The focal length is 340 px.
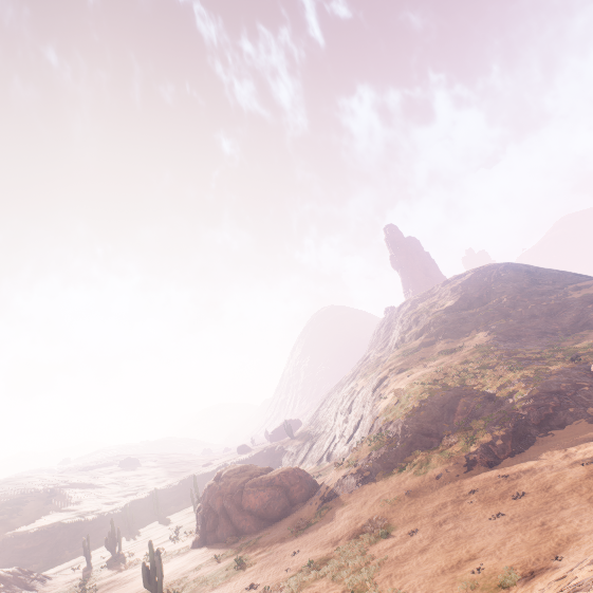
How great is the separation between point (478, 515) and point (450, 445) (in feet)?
30.3

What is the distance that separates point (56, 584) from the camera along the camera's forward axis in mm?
33653

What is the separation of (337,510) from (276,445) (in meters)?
50.8

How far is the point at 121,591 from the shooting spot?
948 inches

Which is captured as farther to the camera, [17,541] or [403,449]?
[17,541]

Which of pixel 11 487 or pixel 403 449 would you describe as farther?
pixel 11 487

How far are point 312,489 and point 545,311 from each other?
40535 millimetres

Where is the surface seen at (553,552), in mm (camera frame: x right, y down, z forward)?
(8302, 8268, 10905)

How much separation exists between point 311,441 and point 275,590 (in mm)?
48307

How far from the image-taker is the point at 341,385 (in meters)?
73.1

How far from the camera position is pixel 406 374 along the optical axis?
135ft

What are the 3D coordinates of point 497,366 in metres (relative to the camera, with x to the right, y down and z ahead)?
(19.89, 6.95, 33.17)

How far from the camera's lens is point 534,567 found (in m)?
10.5

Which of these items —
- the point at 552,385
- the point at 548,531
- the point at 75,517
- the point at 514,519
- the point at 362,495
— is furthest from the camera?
the point at 75,517

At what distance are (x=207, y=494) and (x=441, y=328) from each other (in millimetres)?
41236

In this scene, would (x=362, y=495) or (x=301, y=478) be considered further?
(x=301, y=478)

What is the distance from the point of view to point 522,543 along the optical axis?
12.1 meters

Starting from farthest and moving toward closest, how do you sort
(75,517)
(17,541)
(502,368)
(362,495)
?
(75,517) → (17,541) → (502,368) → (362,495)

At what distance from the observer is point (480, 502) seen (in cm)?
1680

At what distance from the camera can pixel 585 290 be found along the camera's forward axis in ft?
161

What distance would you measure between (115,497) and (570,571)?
79069mm

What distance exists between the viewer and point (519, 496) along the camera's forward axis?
1601cm

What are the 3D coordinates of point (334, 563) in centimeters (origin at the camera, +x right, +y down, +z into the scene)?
(180, 1246, 1593)
